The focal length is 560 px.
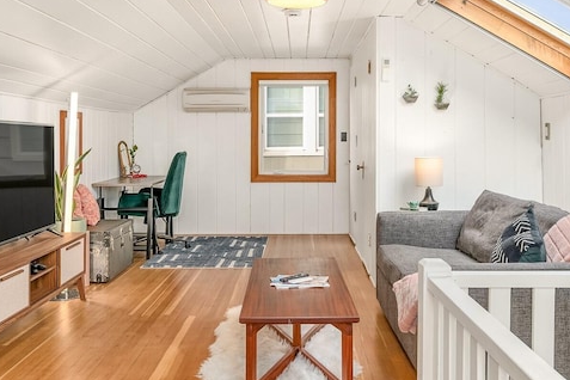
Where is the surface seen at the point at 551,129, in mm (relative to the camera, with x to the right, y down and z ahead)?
(2101, -476, 4426)

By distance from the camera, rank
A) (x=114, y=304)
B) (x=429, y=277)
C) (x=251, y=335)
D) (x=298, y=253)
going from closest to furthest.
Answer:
(x=429, y=277) < (x=251, y=335) < (x=114, y=304) < (x=298, y=253)

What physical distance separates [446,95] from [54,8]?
9.83ft

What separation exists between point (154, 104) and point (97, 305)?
3.50 metres

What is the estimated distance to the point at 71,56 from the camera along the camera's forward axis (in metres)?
3.91

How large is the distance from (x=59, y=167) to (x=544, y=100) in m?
4.12

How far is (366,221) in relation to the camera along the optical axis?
5319 mm

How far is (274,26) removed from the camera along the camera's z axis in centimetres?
511

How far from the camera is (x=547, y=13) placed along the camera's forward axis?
11.6ft

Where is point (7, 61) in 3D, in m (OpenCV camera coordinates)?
(-1.68, -0.78, 3.42)

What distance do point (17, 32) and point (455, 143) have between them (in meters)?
3.29

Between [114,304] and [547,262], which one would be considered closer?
[547,262]

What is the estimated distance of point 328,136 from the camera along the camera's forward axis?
281 inches

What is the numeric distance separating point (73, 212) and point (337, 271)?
2.50m

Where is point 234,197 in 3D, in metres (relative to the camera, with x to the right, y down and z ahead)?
(-0.64, 0.10, 7.18)

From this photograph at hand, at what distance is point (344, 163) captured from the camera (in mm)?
7129

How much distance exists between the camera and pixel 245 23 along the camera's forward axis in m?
4.94

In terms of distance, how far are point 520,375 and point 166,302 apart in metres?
3.54

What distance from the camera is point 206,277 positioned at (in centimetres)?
499

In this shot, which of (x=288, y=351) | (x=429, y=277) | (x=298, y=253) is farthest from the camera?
(x=298, y=253)

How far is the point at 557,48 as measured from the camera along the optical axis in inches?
148

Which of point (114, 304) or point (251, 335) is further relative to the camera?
point (114, 304)

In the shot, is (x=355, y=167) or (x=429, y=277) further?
(x=355, y=167)
